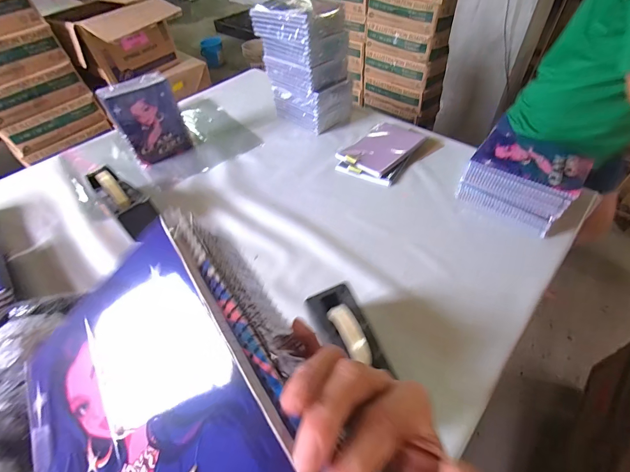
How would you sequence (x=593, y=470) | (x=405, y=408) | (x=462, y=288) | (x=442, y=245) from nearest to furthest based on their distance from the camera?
(x=405, y=408)
(x=462, y=288)
(x=442, y=245)
(x=593, y=470)

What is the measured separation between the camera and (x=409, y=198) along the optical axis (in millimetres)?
732

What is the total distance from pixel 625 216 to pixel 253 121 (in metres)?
1.806

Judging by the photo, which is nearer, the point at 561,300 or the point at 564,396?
the point at 564,396

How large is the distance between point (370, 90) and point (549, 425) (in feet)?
5.582

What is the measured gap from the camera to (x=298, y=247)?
680mm

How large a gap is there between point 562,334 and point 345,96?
127.9 centimetres

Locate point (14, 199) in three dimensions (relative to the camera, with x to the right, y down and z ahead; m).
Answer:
(-0.764, -0.093, 0.839)

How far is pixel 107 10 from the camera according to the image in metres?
1.363

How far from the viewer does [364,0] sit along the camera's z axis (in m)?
1.570

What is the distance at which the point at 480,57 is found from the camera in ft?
3.927

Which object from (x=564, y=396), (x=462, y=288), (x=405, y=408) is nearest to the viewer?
(x=405, y=408)

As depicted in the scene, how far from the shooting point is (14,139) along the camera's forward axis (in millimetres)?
1341

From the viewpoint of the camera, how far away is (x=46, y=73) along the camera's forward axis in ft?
4.349

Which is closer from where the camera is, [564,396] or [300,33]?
[300,33]

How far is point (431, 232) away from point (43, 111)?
1641mm

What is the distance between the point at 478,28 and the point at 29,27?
5.514ft

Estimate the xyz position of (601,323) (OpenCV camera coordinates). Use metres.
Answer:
(1.216, 0.371, 1.288)

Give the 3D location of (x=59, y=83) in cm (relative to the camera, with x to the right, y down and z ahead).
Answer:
(-107.1, -64.3, 138.6)

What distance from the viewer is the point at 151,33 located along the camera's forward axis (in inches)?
60.58

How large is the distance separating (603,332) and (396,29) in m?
1.607

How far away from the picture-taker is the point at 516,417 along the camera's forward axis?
109.6cm
